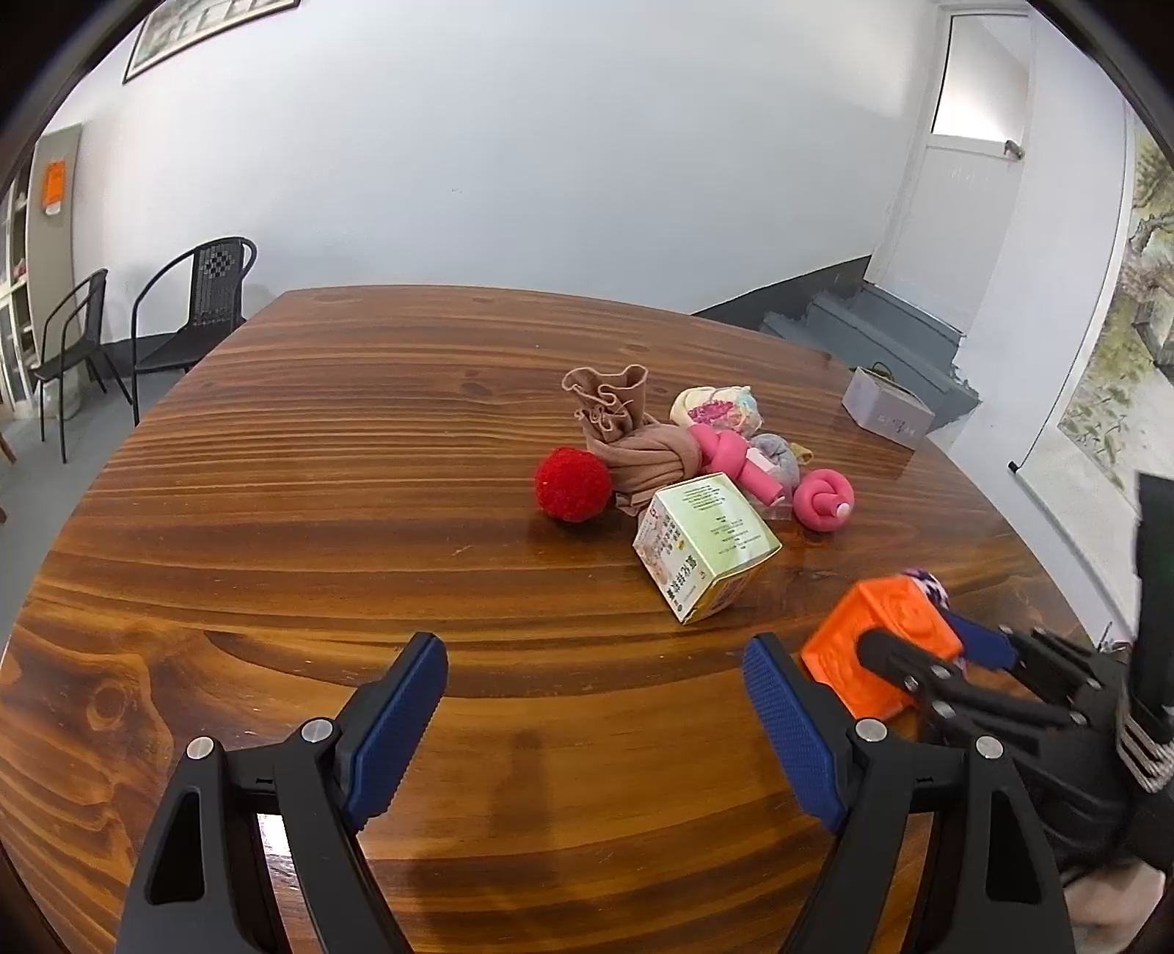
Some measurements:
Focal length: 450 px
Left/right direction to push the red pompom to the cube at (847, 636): right.
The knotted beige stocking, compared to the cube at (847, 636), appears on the left side in the image.
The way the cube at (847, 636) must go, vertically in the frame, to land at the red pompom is up.
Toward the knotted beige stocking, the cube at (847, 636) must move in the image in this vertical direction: up.
